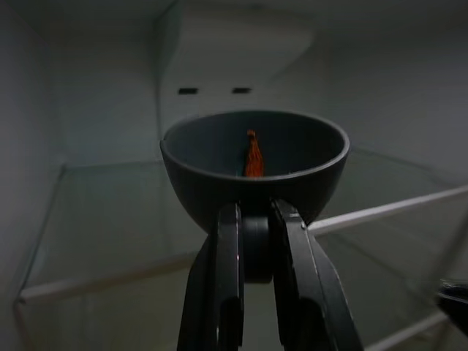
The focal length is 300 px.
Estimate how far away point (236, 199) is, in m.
0.107
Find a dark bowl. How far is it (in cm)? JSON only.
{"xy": [200, 137], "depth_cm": 18.2}
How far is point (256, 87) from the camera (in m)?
0.446
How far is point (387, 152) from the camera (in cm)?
41.9
